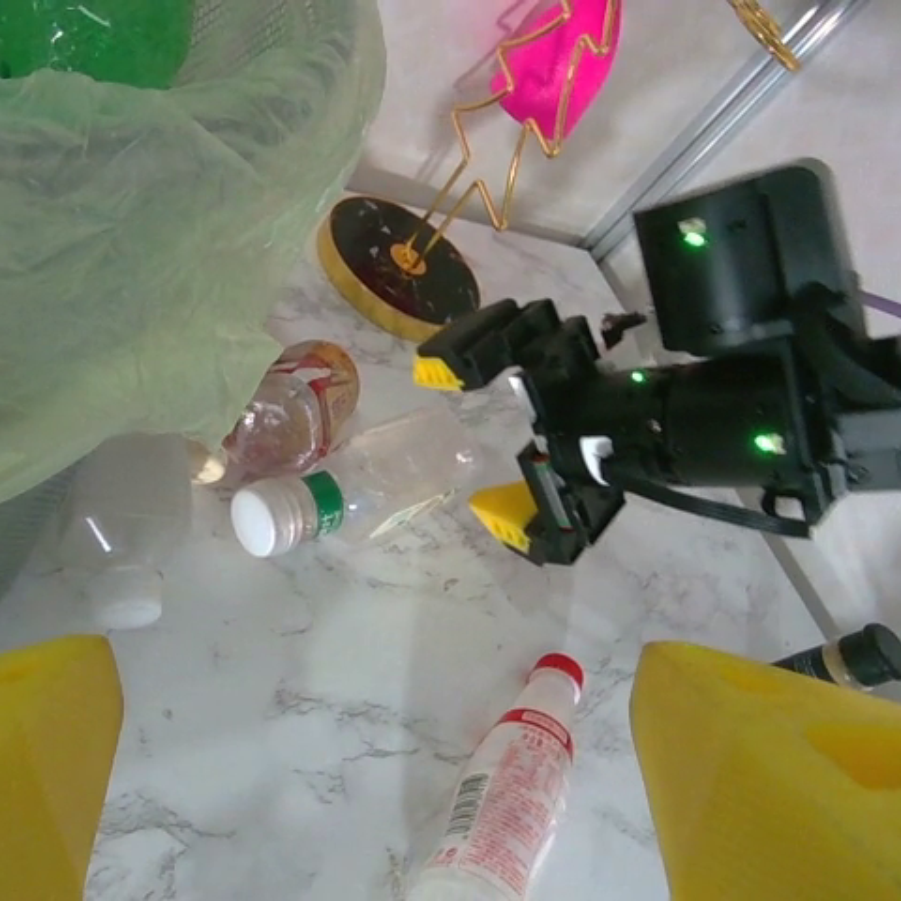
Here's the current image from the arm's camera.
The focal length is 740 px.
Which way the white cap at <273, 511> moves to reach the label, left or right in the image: right.
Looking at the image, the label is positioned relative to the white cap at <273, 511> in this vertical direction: down.
